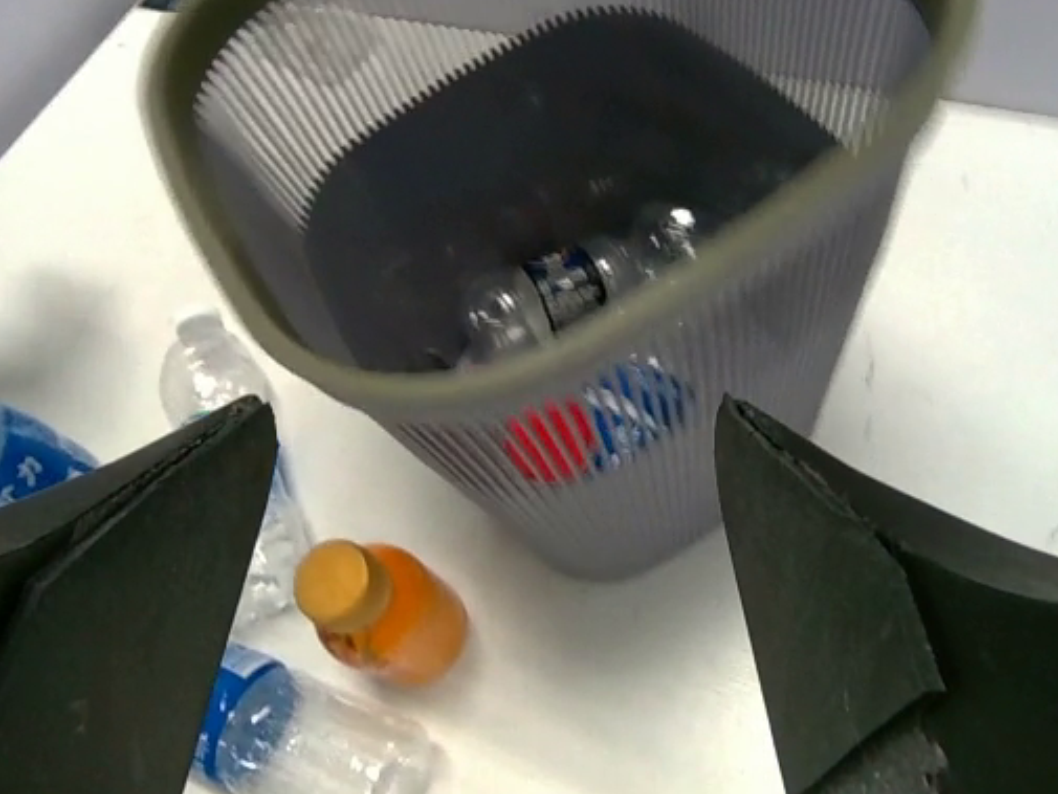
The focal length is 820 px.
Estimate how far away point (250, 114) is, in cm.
35.2
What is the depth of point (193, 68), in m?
0.322
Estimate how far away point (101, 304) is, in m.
0.674
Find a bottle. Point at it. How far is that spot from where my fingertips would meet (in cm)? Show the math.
Where the fingertips would meet: pixel (493, 418), depth ≈ 14.9 cm
Bottle: pixel (386, 616), depth ≈ 39.7 cm
Forward = object depth - fingertip depth = 39.7 - 14.9 = 24.8 cm
Right of the fingertips ≈ -6.3 cm
Down from the fingertips ≈ 12.4 cm
Distance = sqrt(forward^2 + right^2 + down^2) = sqrt(24.8^2 + (-6.3)^2 + 12.4^2) = 28.4 cm
